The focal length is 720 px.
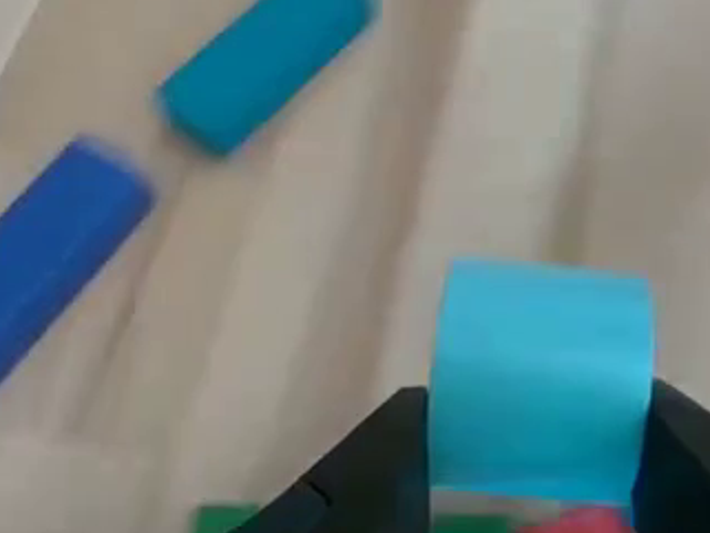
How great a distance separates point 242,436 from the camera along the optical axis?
0.19 meters

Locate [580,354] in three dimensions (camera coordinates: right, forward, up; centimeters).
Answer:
(3.0, 9.2, -1.2)

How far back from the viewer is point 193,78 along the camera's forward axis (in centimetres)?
21.8

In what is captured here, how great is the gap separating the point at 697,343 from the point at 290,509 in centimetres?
15.5

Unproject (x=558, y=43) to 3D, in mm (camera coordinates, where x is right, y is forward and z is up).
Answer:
(67, 231, 74)

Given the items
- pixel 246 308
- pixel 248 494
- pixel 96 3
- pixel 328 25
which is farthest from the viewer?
pixel 96 3

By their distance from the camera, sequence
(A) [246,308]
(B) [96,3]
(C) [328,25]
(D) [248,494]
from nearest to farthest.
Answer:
(D) [248,494] → (A) [246,308] → (C) [328,25] → (B) [96,3]

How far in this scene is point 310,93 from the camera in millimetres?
231

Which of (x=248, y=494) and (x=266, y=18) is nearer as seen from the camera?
(x=248, y=494)

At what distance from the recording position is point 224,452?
0.19 m

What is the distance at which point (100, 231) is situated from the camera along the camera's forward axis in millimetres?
206

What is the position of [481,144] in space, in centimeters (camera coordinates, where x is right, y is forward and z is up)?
(3.9, 21.8, 3.7)

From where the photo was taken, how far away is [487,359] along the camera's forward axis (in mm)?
94

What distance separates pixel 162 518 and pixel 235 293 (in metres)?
0.06

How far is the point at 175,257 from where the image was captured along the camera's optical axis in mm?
212

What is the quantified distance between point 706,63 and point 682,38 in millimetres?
12

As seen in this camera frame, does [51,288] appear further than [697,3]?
No

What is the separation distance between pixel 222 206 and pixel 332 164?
0.04m

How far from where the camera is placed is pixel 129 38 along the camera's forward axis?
0.24m

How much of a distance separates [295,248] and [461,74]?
79 millimetres

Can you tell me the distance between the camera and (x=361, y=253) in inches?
8.15

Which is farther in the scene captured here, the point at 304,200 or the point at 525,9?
the point at 525,9

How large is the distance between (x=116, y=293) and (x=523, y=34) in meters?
0.15
